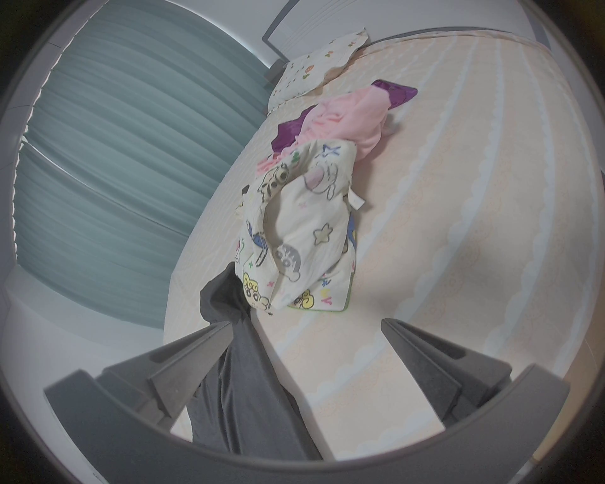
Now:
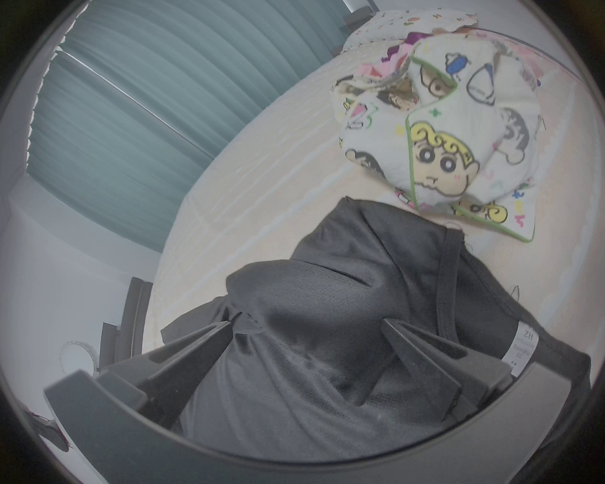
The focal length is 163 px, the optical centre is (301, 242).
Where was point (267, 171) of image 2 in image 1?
[219, 266]
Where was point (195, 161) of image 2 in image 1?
[172, 240]
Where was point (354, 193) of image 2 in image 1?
hidden
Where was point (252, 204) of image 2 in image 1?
hidden
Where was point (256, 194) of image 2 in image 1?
hidden
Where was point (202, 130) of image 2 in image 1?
[171, 212]
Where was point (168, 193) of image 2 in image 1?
[155, 272]
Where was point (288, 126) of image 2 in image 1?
[229, 218]
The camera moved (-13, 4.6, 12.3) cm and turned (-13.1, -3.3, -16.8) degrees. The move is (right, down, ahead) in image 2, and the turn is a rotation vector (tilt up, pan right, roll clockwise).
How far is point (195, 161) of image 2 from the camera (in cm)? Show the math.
In image 1: (172, 240)
Lens distortion: too large to triangulate
Depth: about 123.3 cm
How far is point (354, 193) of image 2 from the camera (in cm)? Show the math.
In image 1: hidden, so can't triangulate
Depth: about 16.5 cm
